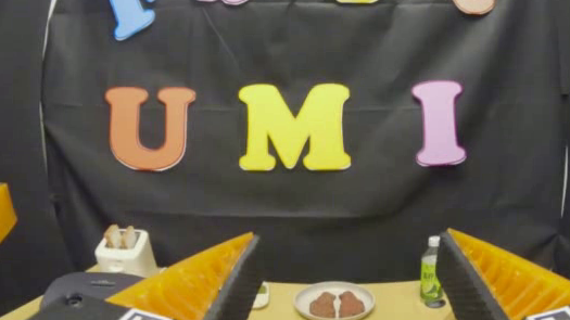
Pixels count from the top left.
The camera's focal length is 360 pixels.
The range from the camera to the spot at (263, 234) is 110.6 cm.
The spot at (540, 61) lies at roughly 90.7 cm from the camera.
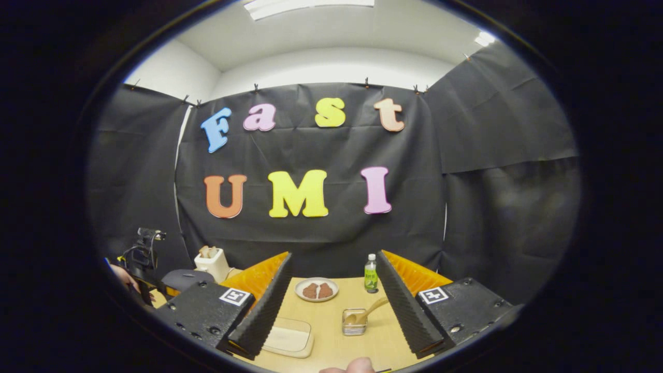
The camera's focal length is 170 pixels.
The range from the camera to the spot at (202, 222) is 81.9 cm.
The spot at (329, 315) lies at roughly 45.2 cm from the camera.
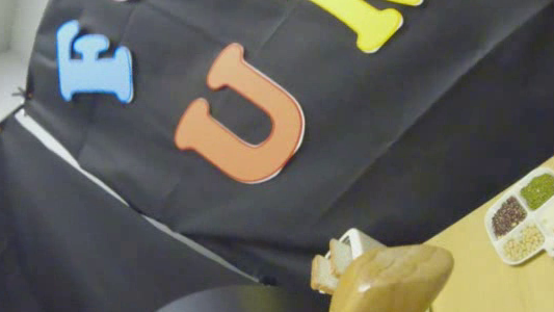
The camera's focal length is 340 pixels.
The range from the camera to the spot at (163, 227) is 89.7 cm.
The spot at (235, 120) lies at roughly 75.4 cm from the camera.
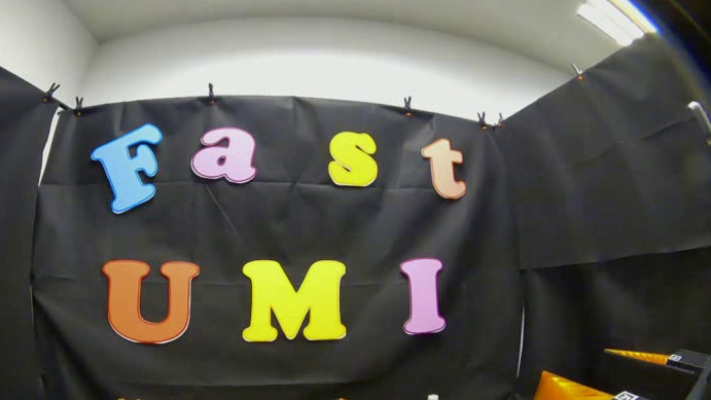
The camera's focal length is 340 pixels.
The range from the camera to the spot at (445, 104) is 131.3 cm.
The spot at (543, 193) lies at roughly 107.4 cm from the camera.
